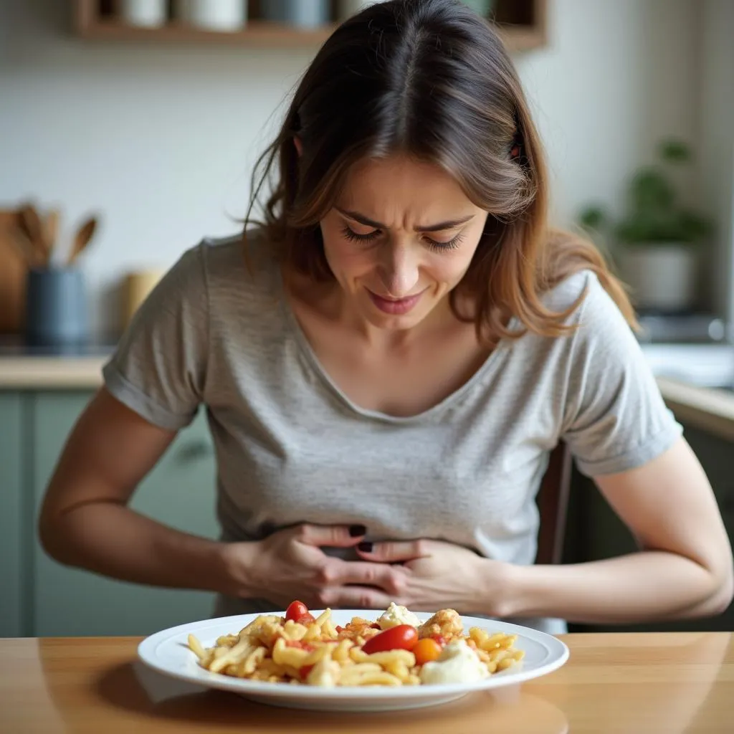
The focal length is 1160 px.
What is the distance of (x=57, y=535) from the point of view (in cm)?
141

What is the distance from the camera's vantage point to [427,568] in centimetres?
120

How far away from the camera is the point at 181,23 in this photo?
2.90 m

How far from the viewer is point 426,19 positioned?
1.21 metres

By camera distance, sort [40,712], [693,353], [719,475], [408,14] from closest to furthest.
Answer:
[40,712] → [408,14] → [719,475] → [693,353]

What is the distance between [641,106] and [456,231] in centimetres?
227

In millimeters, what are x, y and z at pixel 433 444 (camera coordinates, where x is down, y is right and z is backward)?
(90, 77, -1343)

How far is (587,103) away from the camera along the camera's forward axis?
3230 mm

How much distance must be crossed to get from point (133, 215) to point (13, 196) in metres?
0.32

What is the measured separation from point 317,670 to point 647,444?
64 cm

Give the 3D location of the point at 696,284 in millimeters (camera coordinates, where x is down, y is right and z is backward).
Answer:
(-234, 930, -3264)

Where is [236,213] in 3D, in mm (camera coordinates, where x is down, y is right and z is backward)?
(-422, -361, -3188)

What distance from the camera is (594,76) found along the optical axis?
3.22 metres

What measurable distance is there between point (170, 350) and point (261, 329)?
112mm

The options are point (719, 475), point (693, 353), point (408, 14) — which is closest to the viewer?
point (408, 14)

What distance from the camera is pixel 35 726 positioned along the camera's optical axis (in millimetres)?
805

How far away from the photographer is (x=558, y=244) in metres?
1.44

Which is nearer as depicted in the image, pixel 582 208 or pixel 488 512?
pixel 488 512

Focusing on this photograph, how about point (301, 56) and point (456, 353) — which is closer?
point (456, 353)

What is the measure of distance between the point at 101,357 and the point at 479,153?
1.62 meters

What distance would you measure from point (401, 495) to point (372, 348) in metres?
0.19

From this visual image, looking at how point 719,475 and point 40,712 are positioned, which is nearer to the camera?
point 40,712

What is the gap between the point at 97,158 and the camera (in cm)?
310
